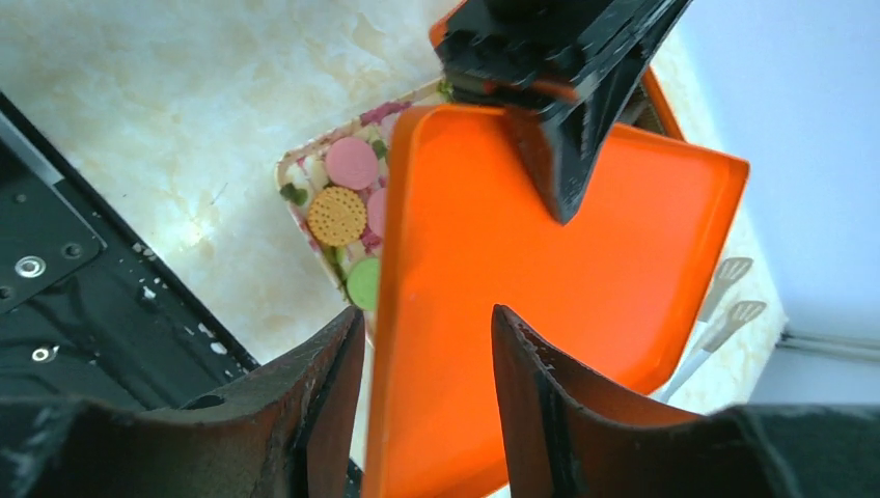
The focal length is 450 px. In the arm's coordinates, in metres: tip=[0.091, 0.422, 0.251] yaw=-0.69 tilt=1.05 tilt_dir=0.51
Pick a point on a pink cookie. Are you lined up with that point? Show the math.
Pink cookie: pixel (350, 163)
Going straight down, the gripper lands at: (389, 309)
Offset right in the image ≈ 0.057 m (measured in the arm's xy plane; from this camera angle, the point appears left of the landing spot)
Offset up in the image ≈ 0.110 m
Image right, in the arm's axes = (cos(yaw), sin(yaw)) = (cos(-0.69), sin(-0.69)) = (0.771, -0.637)
Image up, in the arm's axes = (-sin(yaw), cos(yaw)) = (0.637, 0.771)
Move = offset right × image right + offset up × image up = 0.057 × (0.771, -0.637) + 0.110 × (0.637, 0.771) = (0.114, 0.049) m
Goal = tip + move = (0.091, 0.422) + (0.114, 0.049) = (0.205, 0.471) m
Distance to move = √(0.114² + 0.049²) = 0.124 m
Lined up (within 0.02 m)? 0.124 ≥ 0.02, so no
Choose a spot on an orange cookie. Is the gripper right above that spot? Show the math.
Orange cookie: pixel (337, 210)
Going straight down, the gripper lands at: (389, 309)
Offset right in the image ≈ 0.046 m (measured in the arm's xy plane; from this camera angle, the point appears left of the landing spot)
Offset up in the image ≈ 0.069 m
Image right, in the arm's axes = (cos(yaw), sin(yaw)) = (cos(-0.69), sin(-0.69)) = (0.771, -0.637)
Image up, in the arm's axes = (-sin(yaw), cos(yaw)) = (0.637, 0.771)
Move = offset right × image right + offset up × image up = 0.046 × (0.771, -0.637) + 0.069 × (0.637, 0.771) = (0.079, 0.024) m
Goal = tip + move = (0.091, 0.422) + (0.079, 0.024) = (0.170, 0.446) m
Distance to move = √(0.079² + 0.024²) = 0.083 m
Lined up (within 0.02 m)? 0.083 ≥ 0.02, so no
